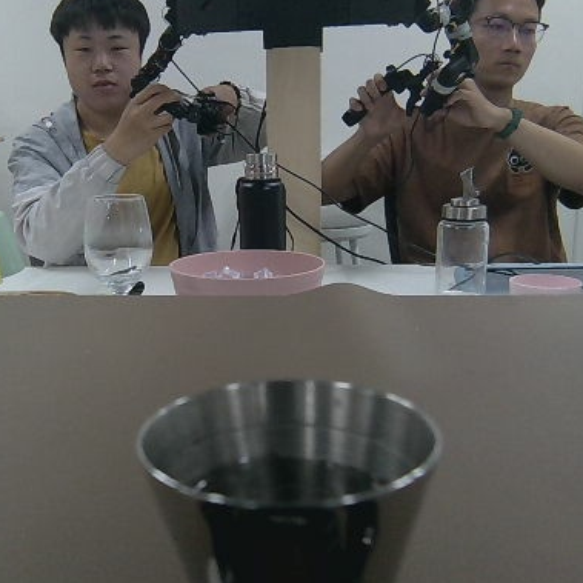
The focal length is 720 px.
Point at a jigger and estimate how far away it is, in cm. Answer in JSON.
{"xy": [288, 482], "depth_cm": 13.2}
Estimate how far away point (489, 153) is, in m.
1.597
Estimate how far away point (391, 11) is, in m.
1.182
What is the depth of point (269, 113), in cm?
124.8
